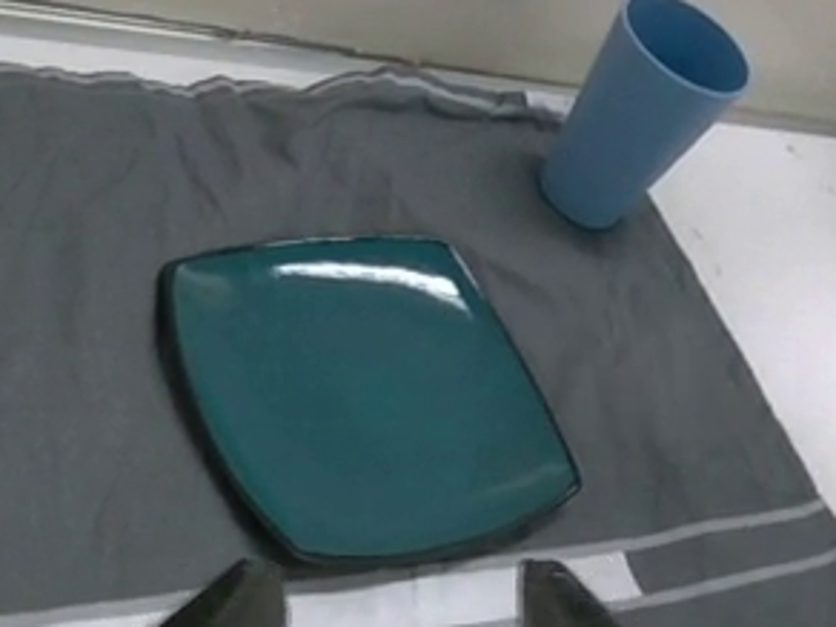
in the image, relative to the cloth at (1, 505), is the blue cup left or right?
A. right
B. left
A

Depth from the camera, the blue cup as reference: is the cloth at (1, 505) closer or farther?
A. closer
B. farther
A

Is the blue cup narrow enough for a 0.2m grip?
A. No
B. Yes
B

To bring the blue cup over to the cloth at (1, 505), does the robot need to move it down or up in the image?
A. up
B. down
B

